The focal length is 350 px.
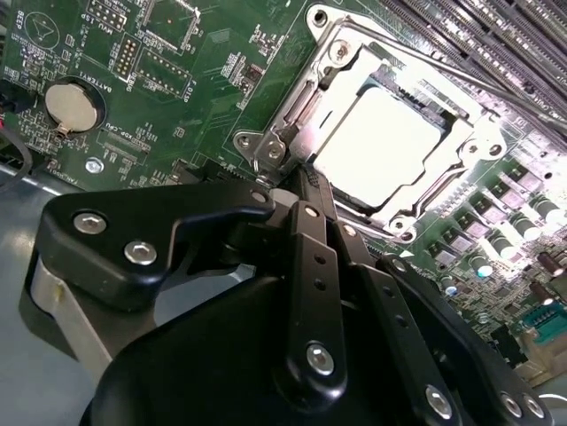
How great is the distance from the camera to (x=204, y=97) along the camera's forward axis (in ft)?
0.47

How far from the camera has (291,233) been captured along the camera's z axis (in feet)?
0.35

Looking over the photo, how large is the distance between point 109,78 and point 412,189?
13.6 cm

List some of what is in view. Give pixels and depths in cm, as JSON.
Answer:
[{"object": "socket", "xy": [461, 163], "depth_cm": 15.2}, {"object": "cpu", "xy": [376, 146], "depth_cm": 14.4}, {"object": "motherboard", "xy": [205, 80], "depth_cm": 13.9}]

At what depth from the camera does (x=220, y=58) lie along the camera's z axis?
13.5 centimetres

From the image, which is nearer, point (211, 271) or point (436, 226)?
point (211, 271)

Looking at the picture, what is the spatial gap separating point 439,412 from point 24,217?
0.18 metres

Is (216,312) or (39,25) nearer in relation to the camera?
(216,312)

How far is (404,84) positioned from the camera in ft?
0.44

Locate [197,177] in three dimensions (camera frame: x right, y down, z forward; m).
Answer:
(-0.035, -0.013, 0.143)

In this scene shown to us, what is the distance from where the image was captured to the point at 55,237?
0.07 meters

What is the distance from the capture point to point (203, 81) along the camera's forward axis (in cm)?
13.9

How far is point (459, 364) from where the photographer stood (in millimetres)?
93

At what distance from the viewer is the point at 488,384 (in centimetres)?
8.3

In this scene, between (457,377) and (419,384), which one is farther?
(457,377)

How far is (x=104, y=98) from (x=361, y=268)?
0.401 feet

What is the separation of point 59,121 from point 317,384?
14.4 cm

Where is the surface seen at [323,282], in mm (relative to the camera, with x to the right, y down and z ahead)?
(10, 18, 86)
